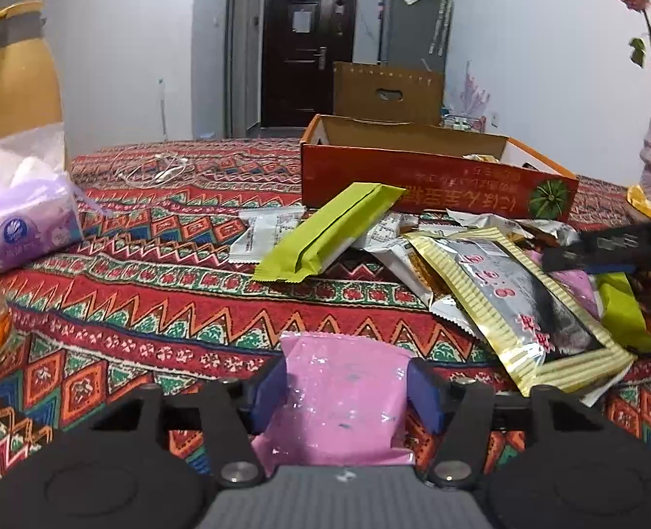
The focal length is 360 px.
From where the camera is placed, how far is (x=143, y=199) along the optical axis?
0.410 m

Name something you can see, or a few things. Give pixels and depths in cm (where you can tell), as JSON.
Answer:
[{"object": "tissue pack", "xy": [29, 215]}, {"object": "red cardboard box", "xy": [424, 186], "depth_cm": 36.9}, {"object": "flat pink packet", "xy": [346, 400]}, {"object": "green packet", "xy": [326, 235], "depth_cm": 26.5}, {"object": "gold-and-silver packet", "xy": [511, 303], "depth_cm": 20.4}]

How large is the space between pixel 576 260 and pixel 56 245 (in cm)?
43.6

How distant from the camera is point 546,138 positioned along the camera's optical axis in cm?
123.6

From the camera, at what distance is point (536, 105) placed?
1.296 metres

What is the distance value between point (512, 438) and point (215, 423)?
0.151 metres

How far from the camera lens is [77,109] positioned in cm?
242.0

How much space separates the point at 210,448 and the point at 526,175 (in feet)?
1.317

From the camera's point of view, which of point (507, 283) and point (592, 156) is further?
point (592, 156)

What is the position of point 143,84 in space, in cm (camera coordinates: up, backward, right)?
(141.8, -236.2, -145.0)

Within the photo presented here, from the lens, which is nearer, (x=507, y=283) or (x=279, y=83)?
(x=507, y=283)

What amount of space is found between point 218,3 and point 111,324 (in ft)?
11.235

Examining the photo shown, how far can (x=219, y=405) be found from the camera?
0.283 ft

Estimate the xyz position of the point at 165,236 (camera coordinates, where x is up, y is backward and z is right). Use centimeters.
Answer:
(2.7, -32.4, -15.3)

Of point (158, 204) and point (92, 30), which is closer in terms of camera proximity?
point (158, 204)

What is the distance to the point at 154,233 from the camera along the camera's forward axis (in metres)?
0.333

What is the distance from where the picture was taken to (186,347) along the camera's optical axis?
20.6 cm

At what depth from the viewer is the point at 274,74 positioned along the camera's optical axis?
426.4cm
